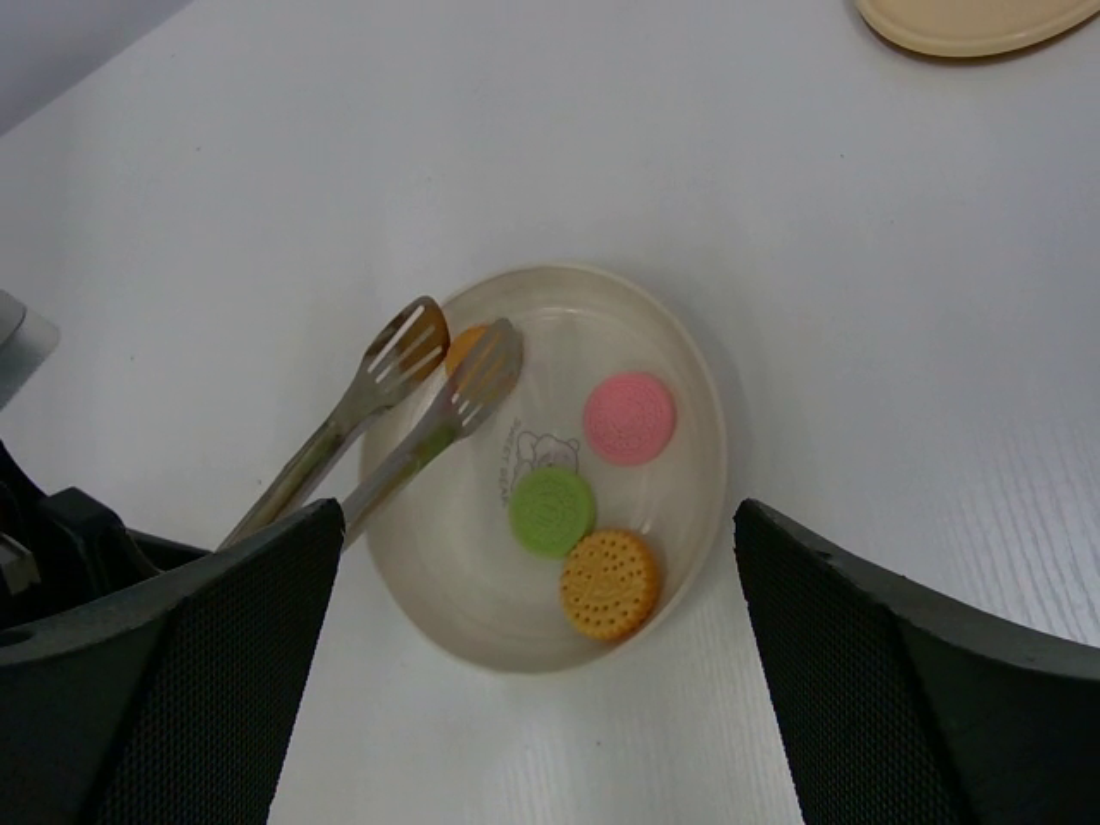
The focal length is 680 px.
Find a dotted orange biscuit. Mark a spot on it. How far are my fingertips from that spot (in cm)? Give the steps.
Where the fingertips would meet: pixel (532, 509), depth ≈ 14.9 cm
Dotted orange biscuit: pixel (609, 576), depth ≈ 29.4 cm
Forward = object depth − fingertip depth = 29.4 − 14.9 = 14.5 cm
Right of the fingertips ≈ 3.0 cm
Down from the fingertips ≈ 4.9 cm
Straight-line distance = √(forward² + right² + down²) = √(14.5² + 3.0² + 4.9²) = 15.6 cm
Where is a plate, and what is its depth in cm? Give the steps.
Position in the image: (452, 566)
Edges: (497, 670), (630, 285)
Apparent span = √((630 − 497)² + (670 − 285)²) = 407 px
Actual span ≈ 18.9 cm
Distance = focal length × actual span ÷ apparent span = 680 × 18.9 ÷ 407 = 31.6 cm
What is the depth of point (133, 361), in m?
0.521
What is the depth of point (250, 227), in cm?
48.5
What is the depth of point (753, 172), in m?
0.319
